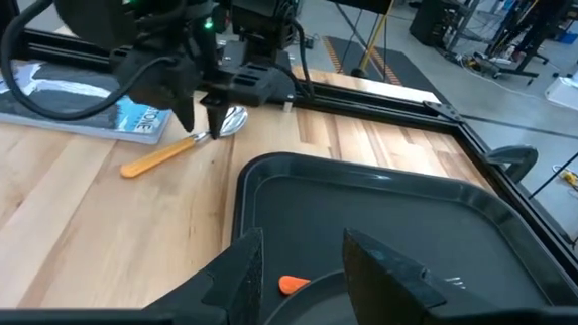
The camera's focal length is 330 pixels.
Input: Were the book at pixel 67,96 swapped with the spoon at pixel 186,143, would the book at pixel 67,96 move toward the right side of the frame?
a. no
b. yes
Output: b. yes
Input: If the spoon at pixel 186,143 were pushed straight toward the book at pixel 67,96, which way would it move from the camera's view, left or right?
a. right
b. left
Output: b. left
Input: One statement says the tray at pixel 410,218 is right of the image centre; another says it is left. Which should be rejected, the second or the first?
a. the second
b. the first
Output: a. the second
